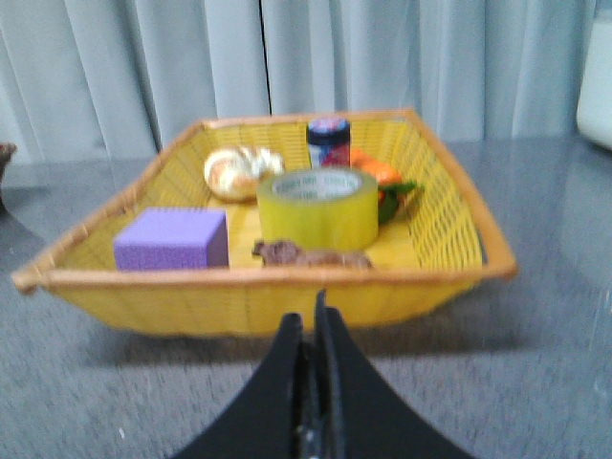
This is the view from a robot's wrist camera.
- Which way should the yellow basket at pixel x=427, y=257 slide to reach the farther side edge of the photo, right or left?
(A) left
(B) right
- A
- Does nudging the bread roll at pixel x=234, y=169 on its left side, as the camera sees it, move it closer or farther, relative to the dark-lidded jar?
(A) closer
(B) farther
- A
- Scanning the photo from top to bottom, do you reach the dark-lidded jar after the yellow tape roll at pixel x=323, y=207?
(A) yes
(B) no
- B
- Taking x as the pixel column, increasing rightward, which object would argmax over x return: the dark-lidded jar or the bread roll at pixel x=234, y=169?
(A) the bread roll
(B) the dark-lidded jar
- B
